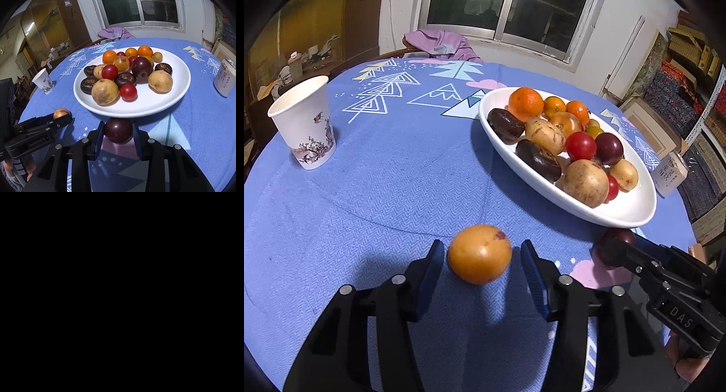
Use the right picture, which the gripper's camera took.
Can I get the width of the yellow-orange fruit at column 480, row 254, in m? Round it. 0.04
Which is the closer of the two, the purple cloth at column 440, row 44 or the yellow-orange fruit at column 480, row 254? yellow-orange fruit
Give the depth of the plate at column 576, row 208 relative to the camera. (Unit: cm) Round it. 12
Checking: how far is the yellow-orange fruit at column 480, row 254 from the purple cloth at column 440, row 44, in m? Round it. 1.01
